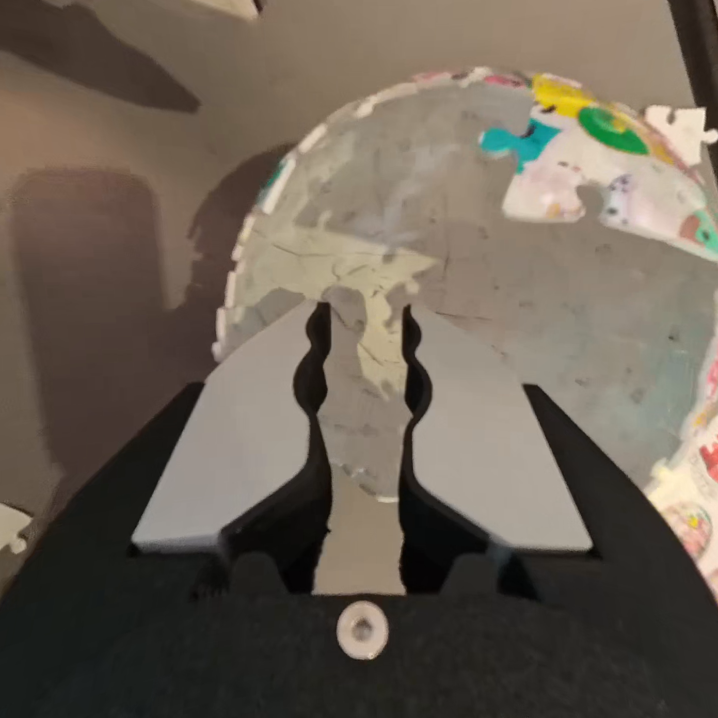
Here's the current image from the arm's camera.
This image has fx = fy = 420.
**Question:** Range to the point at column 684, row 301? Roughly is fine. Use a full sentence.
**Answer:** Looking through the camera, the point at column 684, row 301 is about 0.08 m away.

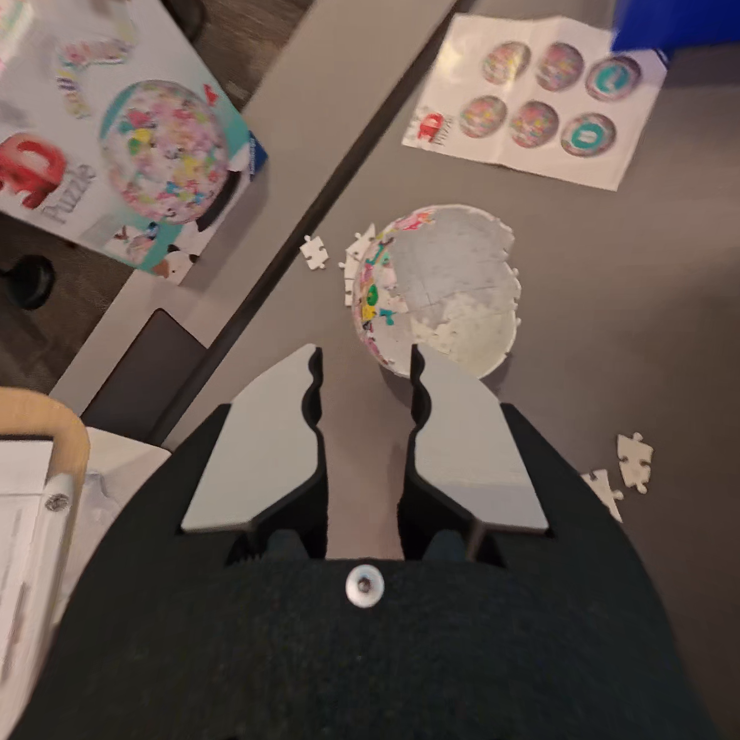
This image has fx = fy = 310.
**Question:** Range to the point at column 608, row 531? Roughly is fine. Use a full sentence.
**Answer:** Looking through the camera, the point at column 608, row 531 is about 0.06 m away.

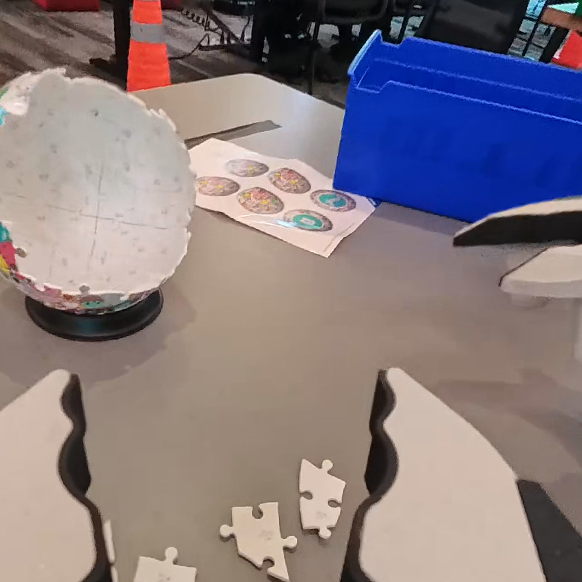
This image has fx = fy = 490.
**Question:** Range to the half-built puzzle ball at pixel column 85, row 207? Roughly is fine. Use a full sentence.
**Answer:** Looking through the camera, the half-built puzzle ball at pixel column 85, row 207 is about 0.30 m away.

